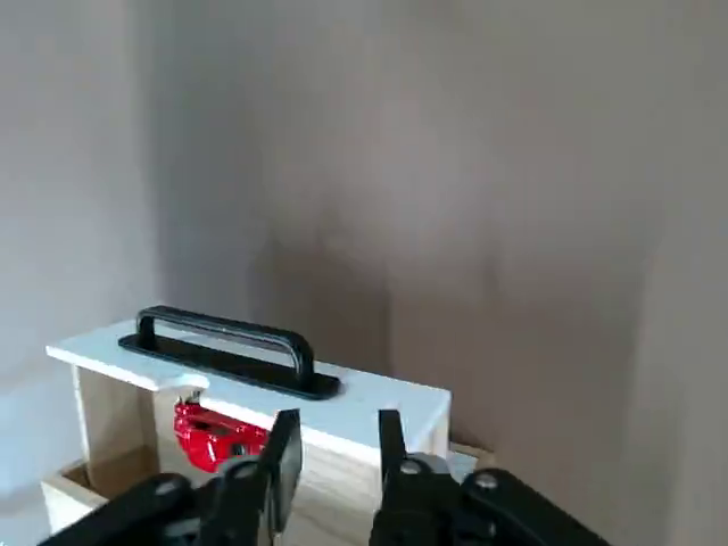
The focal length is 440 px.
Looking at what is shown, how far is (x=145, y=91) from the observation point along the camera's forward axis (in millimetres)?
514

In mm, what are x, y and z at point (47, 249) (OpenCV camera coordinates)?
(-506, -40, 694)

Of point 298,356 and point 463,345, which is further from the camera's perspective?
point 463,345

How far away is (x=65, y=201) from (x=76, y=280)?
0.120 metres

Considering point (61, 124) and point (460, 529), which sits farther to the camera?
point (61, 124)

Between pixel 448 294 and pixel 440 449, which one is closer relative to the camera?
pixel 440 449

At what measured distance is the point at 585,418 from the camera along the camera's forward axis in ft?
1.159

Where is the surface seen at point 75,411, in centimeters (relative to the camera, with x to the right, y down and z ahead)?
(-50.8, 23.9, 76.5)

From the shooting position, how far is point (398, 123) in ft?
1.230

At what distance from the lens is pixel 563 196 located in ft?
1.070

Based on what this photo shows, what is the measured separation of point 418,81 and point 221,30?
0.225 metres

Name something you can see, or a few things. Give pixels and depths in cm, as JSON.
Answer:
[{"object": "dark handle", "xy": [228, 347], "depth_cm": 33.5}]

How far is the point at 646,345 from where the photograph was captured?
0.321 meters

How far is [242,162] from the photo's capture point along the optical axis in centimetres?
46.5

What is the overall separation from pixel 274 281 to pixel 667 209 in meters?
0.359

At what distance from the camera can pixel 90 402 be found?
390mm

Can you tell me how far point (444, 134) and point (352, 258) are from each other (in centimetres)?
14.3

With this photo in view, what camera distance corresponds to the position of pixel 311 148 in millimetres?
422
